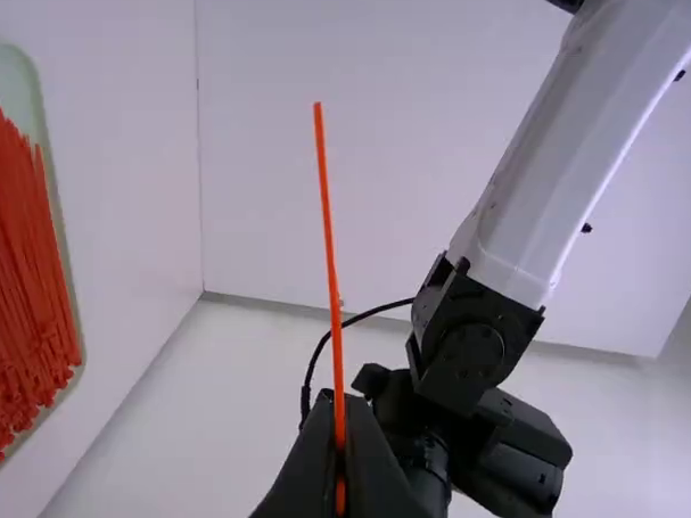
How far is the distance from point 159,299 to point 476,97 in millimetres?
634

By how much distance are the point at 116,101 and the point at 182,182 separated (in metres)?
0.24

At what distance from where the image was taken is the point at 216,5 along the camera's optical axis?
715 millimetres

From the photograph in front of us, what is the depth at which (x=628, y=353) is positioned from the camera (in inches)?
37.34

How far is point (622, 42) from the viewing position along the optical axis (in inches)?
8.82

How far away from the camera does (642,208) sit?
0.81 m

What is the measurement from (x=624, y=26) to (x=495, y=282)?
0.14 m

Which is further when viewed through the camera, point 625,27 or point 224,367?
point 224,367

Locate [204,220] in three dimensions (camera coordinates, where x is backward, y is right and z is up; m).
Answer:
(-0.892, -0.283, 0.078)

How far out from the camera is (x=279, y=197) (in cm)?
85.8

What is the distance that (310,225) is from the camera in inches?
34.71

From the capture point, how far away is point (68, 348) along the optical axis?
505 mm

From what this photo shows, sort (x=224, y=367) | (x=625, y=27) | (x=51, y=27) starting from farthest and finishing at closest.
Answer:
(x=224, y=367), (x=51, y=27), (x=625, y=27)

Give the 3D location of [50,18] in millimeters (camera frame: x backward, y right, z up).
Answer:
(-415, -278, 227)

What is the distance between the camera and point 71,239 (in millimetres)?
495

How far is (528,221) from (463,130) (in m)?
0.57

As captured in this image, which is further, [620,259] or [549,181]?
[620,259]
